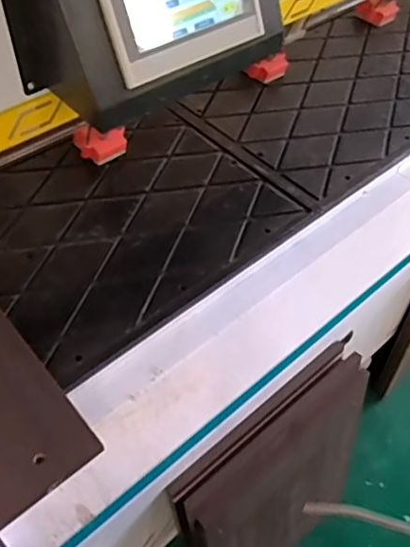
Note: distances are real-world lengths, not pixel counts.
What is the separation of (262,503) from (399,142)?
71.3 centimetres

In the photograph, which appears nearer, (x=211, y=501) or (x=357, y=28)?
(x=211, y=501)

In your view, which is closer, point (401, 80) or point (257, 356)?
point (257, 356)

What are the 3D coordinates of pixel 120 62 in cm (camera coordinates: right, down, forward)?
(-8.8, -21.9, 56.1)

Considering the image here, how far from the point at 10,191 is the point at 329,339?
0.638 m

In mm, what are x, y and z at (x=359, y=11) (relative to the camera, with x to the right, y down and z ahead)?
(383, -648, 1332)

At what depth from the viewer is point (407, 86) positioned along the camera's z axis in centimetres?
115.6

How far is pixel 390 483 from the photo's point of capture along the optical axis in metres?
1.481

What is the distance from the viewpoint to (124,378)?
0.750m

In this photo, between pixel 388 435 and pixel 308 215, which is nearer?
pixel 308 215

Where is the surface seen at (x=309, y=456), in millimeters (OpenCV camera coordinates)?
(205, 359, 1115)

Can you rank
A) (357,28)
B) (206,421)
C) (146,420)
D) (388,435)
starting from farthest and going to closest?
(388,435) > (357,28) > (206,421) > (146,420)

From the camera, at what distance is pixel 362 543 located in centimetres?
141.2

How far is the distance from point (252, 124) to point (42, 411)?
2.199 feet

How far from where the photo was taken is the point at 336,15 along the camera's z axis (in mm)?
1321

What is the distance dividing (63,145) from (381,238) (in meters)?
0.620

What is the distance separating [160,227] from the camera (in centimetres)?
89.6

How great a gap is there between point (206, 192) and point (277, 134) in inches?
8.71

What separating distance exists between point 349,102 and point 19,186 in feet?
2.213

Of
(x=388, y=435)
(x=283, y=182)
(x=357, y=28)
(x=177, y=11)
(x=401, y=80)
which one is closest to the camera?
(x=177, y=11)

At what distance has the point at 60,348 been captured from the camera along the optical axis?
0.758m

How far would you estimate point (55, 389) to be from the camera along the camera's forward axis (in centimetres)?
69.4

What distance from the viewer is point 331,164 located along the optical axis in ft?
3.258
